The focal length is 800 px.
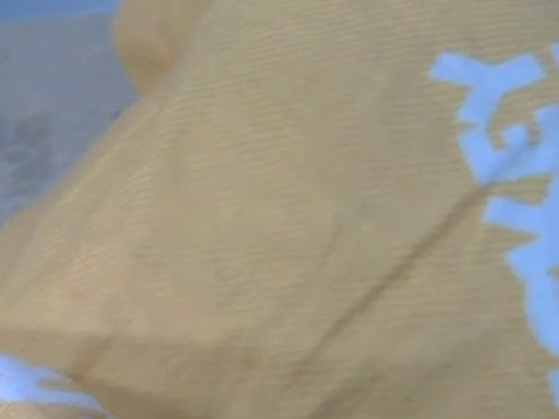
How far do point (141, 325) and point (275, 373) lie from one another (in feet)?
0.11

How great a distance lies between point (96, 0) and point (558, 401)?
410 mm

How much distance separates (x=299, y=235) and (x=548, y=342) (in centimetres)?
5.6

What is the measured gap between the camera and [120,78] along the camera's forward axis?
18.50 inches

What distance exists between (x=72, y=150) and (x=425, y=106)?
29.3cm

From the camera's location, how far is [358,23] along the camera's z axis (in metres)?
0.22

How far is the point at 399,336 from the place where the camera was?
17.8cm

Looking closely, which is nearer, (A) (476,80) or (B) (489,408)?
(B) (489,408)

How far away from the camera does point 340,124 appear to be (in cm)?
20.4

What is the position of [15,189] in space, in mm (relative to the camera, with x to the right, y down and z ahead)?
(-153, -13, 452)

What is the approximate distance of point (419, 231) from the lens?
0.19m

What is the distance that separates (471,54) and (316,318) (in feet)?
0.24

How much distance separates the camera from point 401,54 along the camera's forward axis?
0.694 ft

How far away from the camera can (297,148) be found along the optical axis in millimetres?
201

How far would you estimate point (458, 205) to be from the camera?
7.50 inches

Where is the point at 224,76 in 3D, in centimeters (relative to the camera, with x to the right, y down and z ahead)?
(-1.5, -3.4, 21.5)

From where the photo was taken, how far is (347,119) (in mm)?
204

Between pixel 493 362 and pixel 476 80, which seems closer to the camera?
pixel 493 362

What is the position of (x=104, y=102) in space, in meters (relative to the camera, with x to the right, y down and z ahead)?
(-0.102, -0.062, 0.465)

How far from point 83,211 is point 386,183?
0.242 feet
